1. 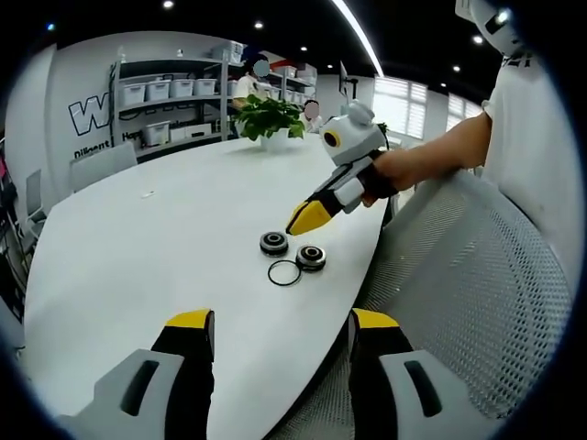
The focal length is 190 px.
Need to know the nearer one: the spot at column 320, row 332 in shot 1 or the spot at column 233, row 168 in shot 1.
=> The spot at column 320, row 332 in shot 1
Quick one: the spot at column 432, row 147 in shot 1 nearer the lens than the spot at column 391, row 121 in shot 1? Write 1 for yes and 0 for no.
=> 1
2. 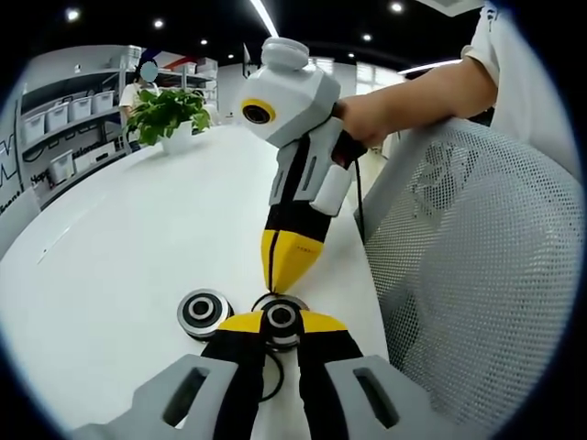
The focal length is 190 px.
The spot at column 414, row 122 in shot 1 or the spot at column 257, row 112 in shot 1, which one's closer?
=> The spot at column 257, row 112 in shot 1
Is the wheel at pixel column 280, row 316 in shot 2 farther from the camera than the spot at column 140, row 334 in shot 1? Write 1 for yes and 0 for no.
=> 0
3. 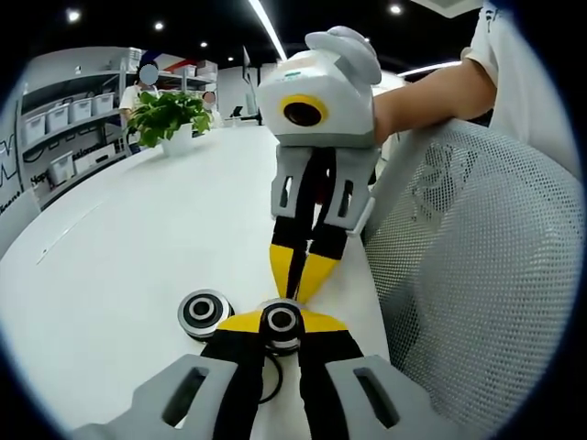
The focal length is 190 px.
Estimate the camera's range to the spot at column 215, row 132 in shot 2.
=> ~46.0 inches
